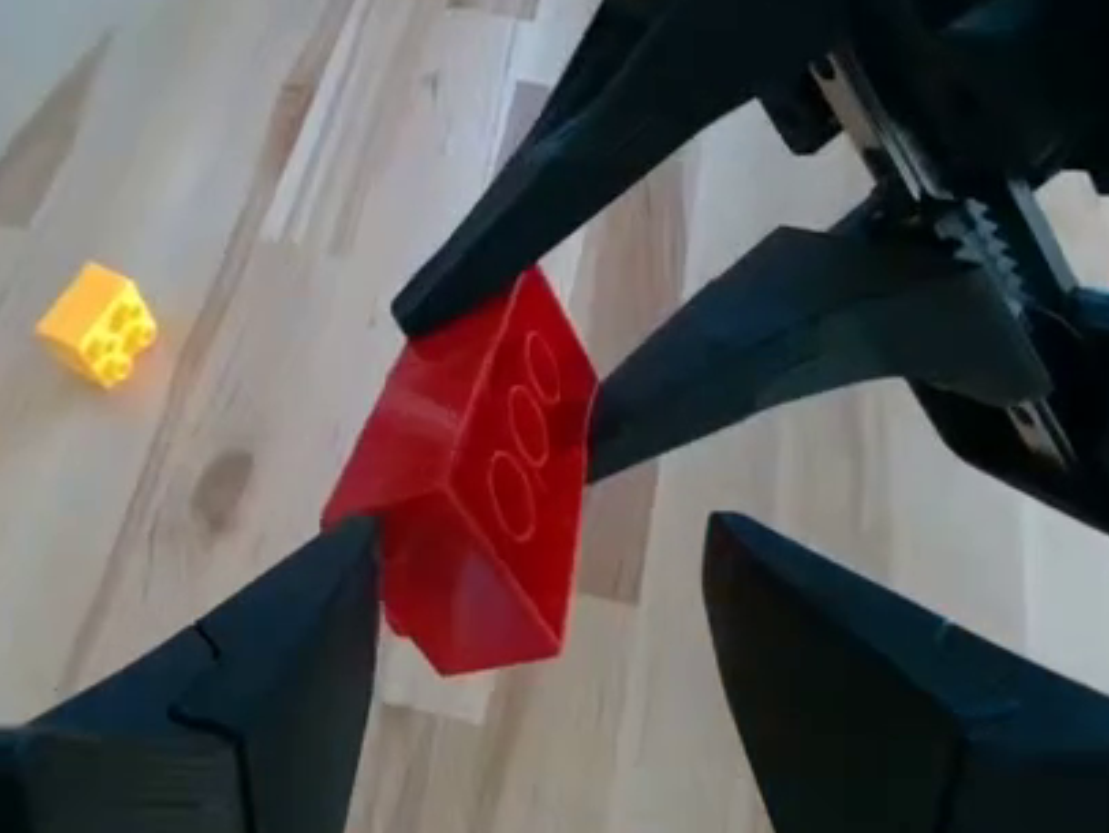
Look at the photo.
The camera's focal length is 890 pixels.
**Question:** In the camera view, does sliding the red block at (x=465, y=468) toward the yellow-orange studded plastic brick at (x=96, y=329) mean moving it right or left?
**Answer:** left

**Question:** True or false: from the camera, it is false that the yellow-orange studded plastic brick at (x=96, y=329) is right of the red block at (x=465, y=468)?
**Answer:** true

